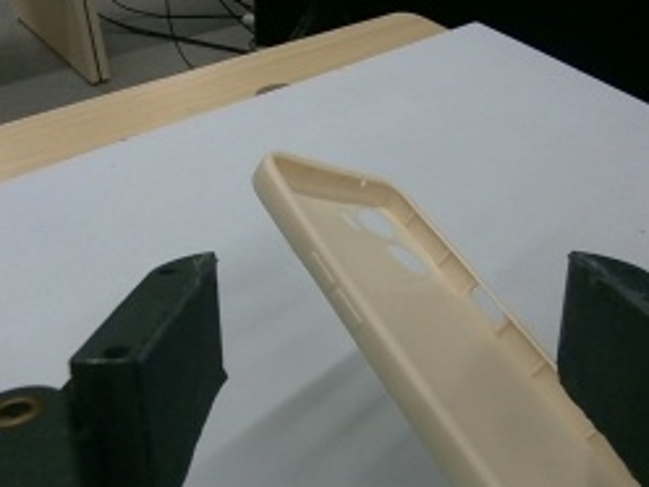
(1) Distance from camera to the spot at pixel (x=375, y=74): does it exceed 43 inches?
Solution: no
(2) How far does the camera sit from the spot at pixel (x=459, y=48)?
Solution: 22.1 inches
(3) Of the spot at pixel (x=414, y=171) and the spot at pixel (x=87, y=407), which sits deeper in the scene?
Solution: the spot at pixel (x=414, y=171)
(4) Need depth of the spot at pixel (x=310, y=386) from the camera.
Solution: 10.7 inches
